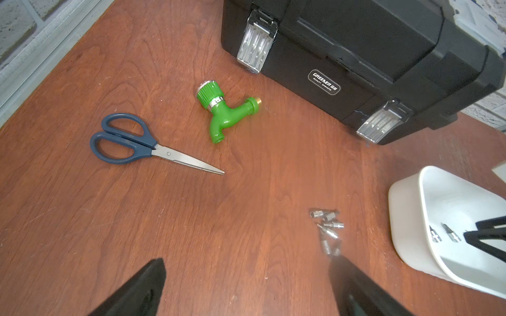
Q: How far ahead, along the approach direction, is the green pipe fitting from the gripper fingers?
A: 20.7 cm
Q: Please give the horizontal and the vertical move that line up the jaws with the green pipe fitting.
A: Left by 3.3 cm; up by 2.5 cm
Q: Determine the displacement, expressed in the gripper frame, that brings the fingertips to the black toolbox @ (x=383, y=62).
A: Right by 19.2 cm; up by 9.4 cm; forward by 22.3 cm
